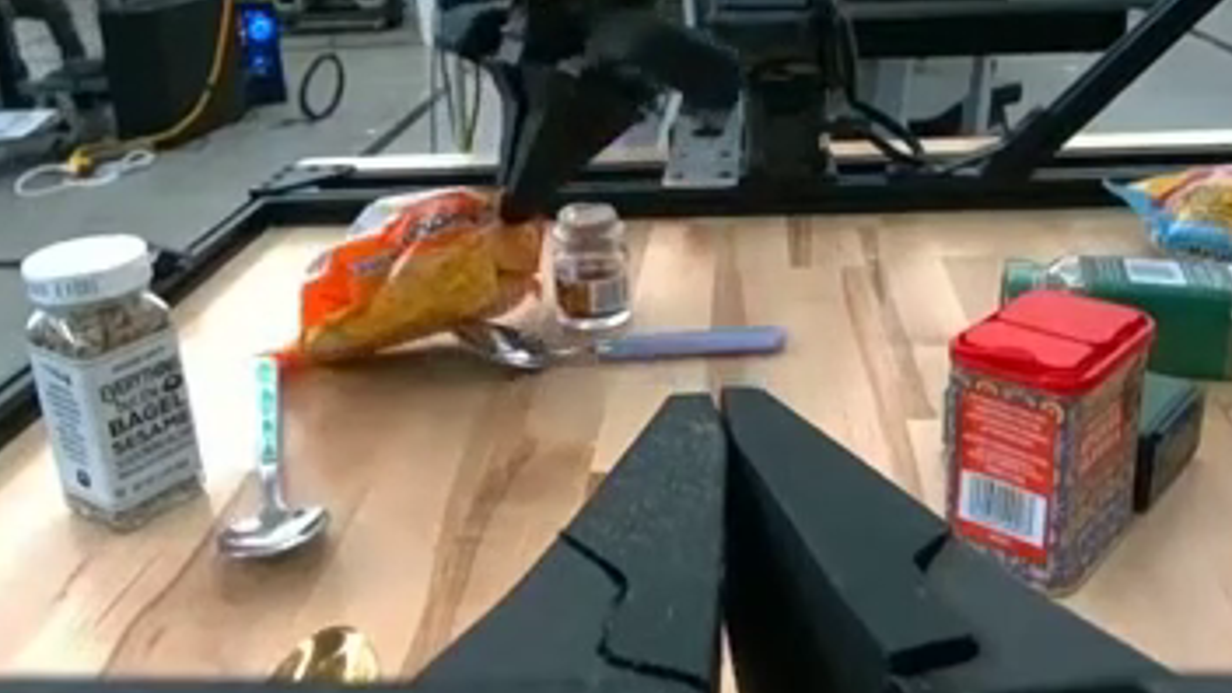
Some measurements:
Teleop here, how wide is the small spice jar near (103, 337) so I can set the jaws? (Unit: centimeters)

5.4 centimetres.

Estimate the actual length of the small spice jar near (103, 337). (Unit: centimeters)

11.5 centimetres.

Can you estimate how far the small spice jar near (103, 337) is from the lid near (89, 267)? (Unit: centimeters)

2.7 centimetres.

